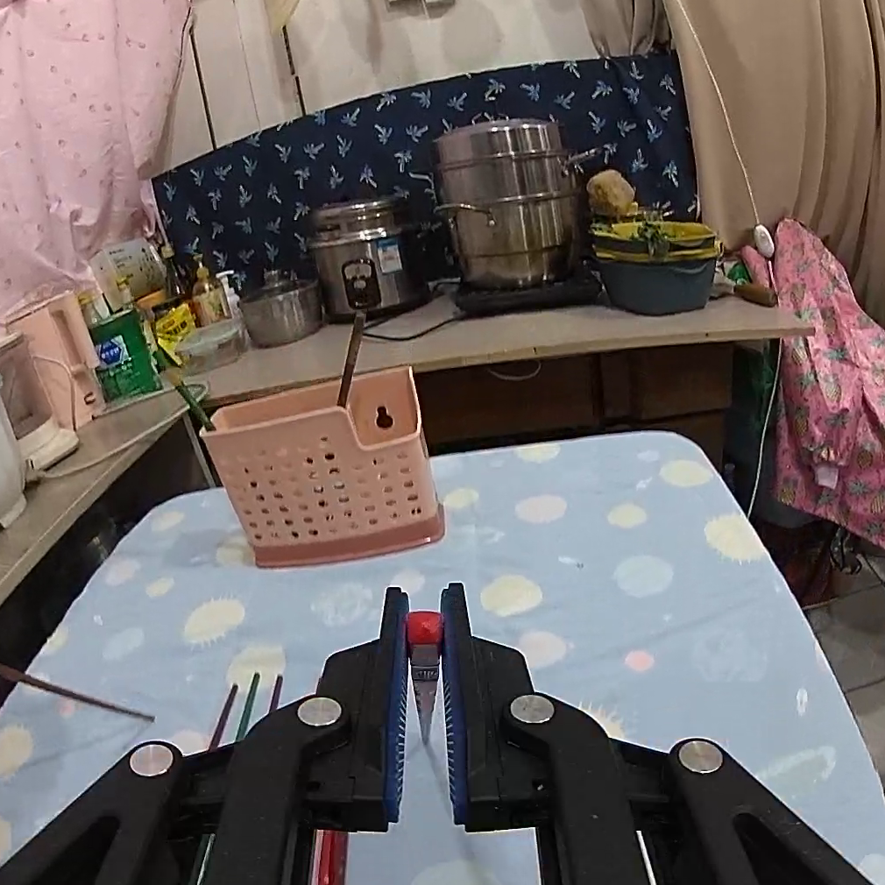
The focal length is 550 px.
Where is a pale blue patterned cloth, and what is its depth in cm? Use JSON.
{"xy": [610, 556], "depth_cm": 41.4}
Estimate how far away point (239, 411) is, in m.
0.486
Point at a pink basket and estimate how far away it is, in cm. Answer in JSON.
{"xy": [323, 481], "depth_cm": 45.1}
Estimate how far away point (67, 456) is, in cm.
73.1
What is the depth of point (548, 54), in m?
1.085
